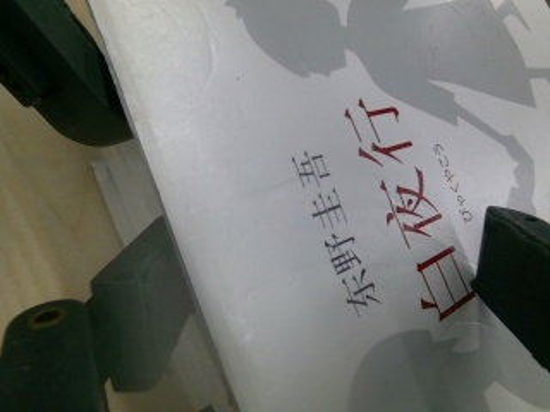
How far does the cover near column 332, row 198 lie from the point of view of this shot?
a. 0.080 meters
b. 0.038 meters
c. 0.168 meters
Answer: a. 0.080 meters
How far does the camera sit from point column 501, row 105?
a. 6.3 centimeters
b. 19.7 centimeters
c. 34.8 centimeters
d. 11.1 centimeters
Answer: d. 11.1 centimeters
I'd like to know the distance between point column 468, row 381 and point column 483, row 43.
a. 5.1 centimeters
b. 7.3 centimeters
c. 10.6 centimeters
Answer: c. 10.6 centimeters
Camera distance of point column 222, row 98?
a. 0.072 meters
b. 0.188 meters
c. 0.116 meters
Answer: a. 0.072 meters
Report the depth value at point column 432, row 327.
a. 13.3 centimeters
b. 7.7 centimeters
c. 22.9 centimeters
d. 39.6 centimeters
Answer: b. 7.7 centimeters
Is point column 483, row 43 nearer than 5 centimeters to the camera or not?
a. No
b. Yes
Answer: a. No
